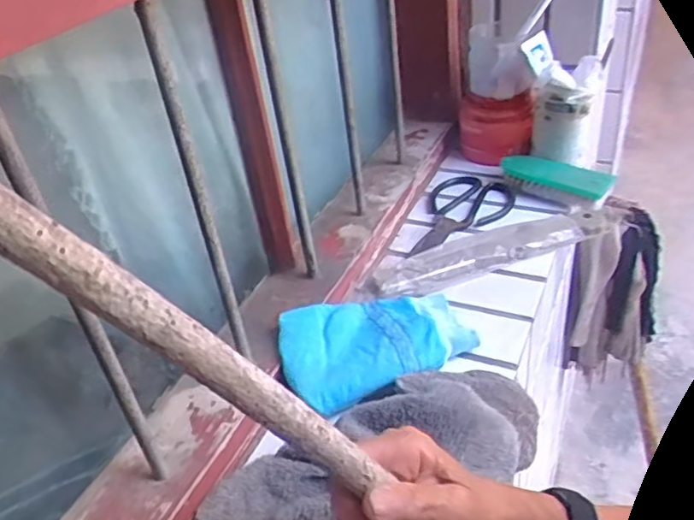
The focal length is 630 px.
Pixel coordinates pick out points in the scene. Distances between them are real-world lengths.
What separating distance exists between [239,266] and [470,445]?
31.2cm

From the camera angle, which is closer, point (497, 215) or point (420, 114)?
point (497, 215)

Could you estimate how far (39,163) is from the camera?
18.68 inches

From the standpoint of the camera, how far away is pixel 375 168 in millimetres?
849

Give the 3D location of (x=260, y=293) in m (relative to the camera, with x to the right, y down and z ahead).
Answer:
(-0.091, 0.035, 0.661)

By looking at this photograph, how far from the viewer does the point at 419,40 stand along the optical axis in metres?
1.15

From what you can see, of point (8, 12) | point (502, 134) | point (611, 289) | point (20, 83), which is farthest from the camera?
point (611, 289)

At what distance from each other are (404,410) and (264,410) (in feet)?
0.78

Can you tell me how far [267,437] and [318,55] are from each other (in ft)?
1.60

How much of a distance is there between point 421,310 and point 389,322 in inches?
1.98

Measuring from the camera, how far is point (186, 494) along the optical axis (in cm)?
46.9

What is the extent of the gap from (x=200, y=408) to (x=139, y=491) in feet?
0.28

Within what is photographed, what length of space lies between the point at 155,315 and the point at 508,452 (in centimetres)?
34.9

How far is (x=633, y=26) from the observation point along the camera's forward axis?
1.79 meters

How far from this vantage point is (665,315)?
2.43 metres

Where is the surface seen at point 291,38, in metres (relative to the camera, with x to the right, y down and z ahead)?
(-0.068, -0.272, 0.775)

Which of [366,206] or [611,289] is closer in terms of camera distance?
[366,206]

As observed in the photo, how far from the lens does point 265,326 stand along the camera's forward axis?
0.61 metres

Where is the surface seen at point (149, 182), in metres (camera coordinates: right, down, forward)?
(-0.179, -0.070, 0.568)

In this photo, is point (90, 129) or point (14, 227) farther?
point (90, 129)

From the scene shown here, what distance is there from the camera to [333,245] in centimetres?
72.0

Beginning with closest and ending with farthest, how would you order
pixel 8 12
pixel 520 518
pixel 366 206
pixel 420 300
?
pixel 8 12
pixel 520 518
pixel 420 300
pixel 366 206

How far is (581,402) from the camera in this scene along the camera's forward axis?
2016 mm
